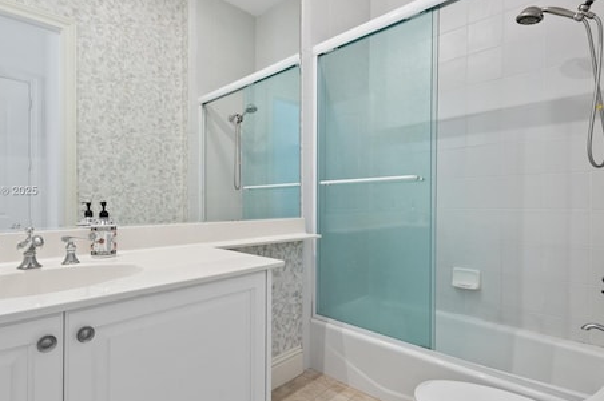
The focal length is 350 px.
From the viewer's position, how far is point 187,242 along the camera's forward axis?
1.35 m

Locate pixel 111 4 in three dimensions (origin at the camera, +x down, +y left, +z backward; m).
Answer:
(-0.69, 0.67, -1.19)

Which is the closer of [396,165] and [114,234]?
[114,234]

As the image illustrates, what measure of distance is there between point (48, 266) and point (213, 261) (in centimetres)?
44

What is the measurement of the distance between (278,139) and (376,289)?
2.94 feet

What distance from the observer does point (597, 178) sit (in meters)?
1.56

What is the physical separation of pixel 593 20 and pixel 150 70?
6.18 ft

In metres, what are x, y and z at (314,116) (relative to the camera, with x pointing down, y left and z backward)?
(-0.46, -0.07, -1.89)

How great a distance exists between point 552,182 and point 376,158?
2.74 ft

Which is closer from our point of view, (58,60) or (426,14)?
(58,60)

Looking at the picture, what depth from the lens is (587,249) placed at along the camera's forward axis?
5.24ft

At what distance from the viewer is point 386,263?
1.70 meters

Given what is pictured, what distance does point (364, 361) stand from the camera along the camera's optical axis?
1685 mm

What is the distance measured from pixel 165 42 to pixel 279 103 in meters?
0.63

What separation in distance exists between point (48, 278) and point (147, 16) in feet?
3.18

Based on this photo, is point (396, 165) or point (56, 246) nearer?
point (56, 246)

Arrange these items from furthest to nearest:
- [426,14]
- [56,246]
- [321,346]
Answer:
[321,346]
[426,14]
[56,246]

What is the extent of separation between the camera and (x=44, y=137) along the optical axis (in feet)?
3.46

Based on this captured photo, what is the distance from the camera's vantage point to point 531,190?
1.74 meters

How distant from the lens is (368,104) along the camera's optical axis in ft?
5.72

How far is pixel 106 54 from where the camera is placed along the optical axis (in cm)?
118

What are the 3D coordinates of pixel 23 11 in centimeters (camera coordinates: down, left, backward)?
(-58, 85, -102)

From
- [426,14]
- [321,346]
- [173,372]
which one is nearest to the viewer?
[173,372]
